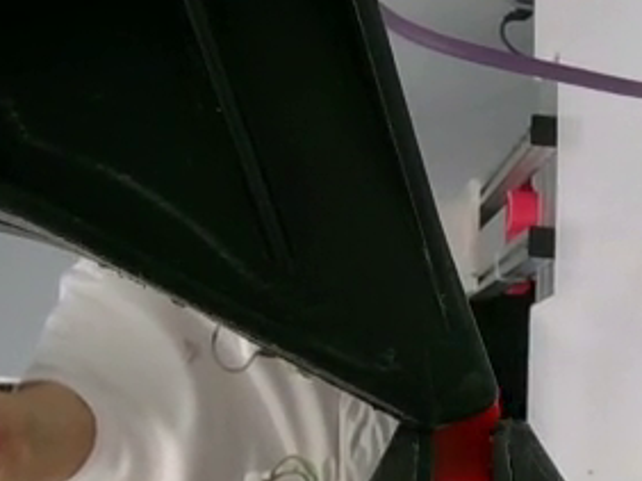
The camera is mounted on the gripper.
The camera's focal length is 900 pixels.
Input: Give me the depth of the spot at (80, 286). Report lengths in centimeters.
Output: 125.1cm
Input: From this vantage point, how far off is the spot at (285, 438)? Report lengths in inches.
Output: 47.5in
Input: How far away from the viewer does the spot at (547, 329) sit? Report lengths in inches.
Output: 32.7in
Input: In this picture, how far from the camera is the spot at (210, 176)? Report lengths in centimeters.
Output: 12.7cm
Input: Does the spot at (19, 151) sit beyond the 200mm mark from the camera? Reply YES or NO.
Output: NO
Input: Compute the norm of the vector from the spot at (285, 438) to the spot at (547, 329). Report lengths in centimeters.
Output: 49.1cm
